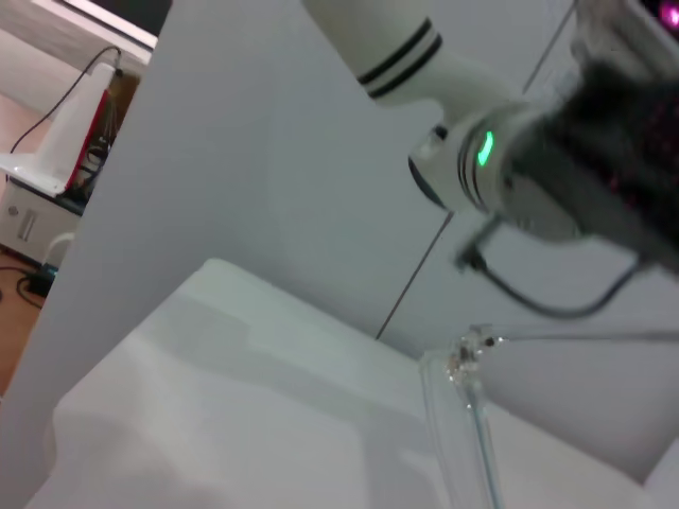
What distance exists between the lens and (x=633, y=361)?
0.770 m

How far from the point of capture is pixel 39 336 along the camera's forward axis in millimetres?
824

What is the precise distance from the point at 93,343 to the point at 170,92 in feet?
1.078

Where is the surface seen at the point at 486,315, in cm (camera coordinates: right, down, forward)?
(16.7, 7.0, 77.0)

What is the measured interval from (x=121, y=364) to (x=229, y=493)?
12.7cm

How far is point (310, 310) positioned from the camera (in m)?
0.749

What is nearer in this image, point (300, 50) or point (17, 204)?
point (300, 50)

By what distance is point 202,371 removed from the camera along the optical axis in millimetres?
510

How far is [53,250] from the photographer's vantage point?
1.777m

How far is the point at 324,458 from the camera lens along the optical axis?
0.492 m

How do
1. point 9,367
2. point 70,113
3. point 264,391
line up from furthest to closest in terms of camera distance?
point 70,113
point 9,367
point 264,391

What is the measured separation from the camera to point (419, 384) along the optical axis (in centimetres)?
72.6

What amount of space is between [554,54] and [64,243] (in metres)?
1.477

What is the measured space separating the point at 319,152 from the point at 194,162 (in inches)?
5.77

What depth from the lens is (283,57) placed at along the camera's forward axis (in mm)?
709

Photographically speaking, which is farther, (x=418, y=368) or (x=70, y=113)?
(x=70, y=113)

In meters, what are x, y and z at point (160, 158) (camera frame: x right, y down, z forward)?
(-0.216, -0.114, 0.749)

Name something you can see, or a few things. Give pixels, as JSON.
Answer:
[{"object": "glasses", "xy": [474, 425]}]
